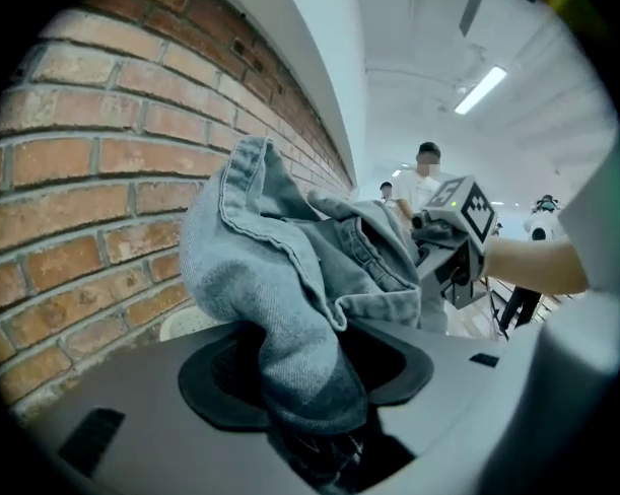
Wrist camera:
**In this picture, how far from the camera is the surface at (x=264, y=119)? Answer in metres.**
0.322 m

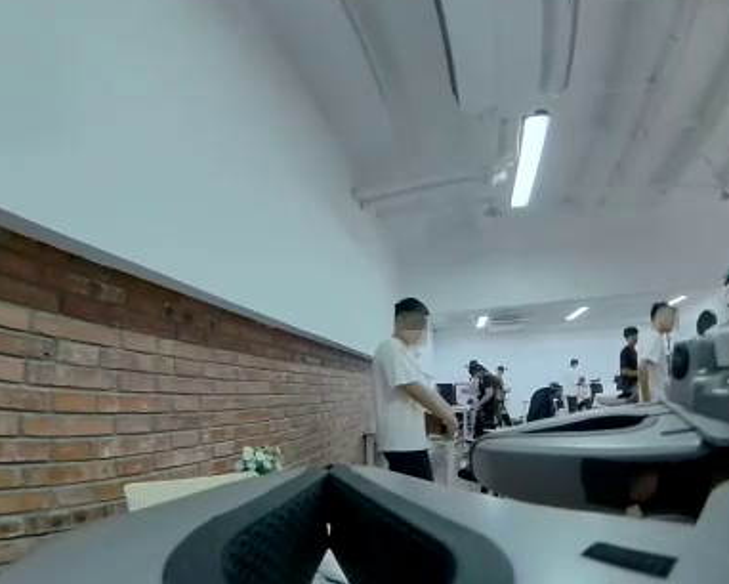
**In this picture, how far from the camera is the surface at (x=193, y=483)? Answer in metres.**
0.547 m

